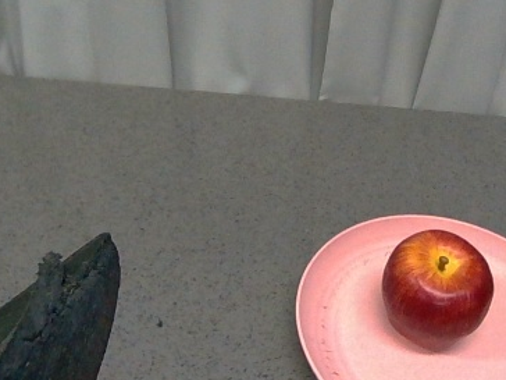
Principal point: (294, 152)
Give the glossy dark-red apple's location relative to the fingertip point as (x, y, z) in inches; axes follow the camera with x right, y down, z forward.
[3.5, 2.9, 11.0]

